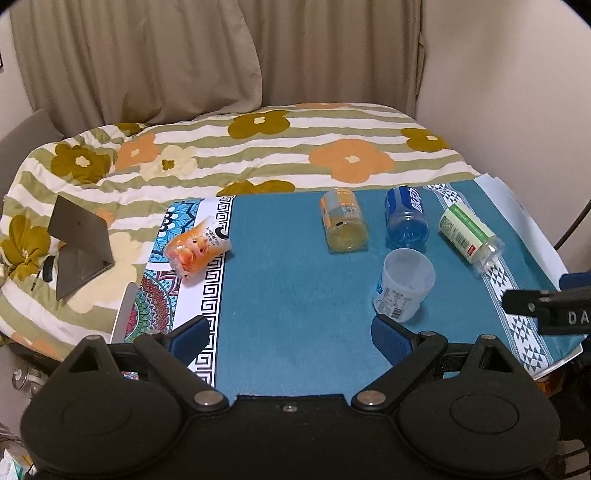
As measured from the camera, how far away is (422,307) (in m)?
0.331

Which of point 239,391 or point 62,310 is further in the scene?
point 62,310

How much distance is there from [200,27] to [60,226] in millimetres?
1058

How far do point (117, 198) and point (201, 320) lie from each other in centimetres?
94.9

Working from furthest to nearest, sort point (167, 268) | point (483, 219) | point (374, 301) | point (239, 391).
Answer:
1. point (483, 219)
2. point (167, 268)
3. point (374, 301)
4. point (239, 391)

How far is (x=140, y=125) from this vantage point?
127.7 centimetres

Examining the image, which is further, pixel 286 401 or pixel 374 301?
pixel 374 301

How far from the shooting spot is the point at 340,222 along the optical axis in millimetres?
356

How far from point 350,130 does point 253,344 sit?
0.973 metres

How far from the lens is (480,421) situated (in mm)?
43

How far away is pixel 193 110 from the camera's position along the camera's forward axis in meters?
1.254

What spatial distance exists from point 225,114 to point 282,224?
1026 millimetres

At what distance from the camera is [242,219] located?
45.1 centimetres

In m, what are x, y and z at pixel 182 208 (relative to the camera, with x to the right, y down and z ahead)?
(-0.199, -0.089, 0.480)

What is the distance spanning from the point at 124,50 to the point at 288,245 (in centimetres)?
141.7

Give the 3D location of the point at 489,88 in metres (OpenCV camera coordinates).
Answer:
(0.788, -0.663, 0.712)

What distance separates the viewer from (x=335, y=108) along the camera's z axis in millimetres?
1180

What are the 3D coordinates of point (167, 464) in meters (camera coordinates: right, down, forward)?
(-0.024, 0.041, 0.038)

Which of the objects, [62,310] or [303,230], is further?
[62,310]

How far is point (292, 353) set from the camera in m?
0.305

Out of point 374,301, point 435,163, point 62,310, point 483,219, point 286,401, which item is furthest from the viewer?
point 435,163

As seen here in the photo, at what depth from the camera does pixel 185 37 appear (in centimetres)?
92.2

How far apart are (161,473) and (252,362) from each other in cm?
27.6
